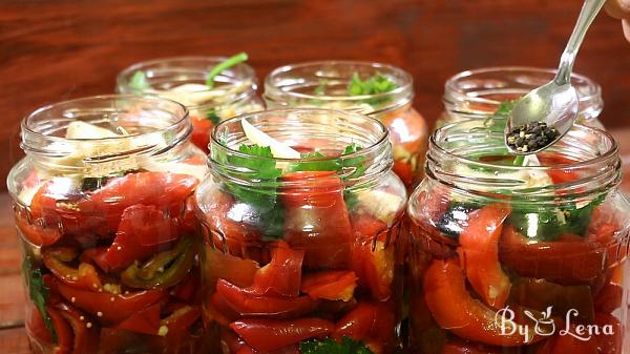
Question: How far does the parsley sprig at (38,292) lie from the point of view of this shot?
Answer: That's 57.7 centimetres.

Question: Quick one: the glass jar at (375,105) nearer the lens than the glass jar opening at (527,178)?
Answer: no

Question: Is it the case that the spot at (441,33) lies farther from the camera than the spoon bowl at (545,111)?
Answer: yes

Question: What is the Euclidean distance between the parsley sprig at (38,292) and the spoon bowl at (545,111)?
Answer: Around 23.6 centimetres, point to point.

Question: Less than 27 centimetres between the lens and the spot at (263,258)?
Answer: no

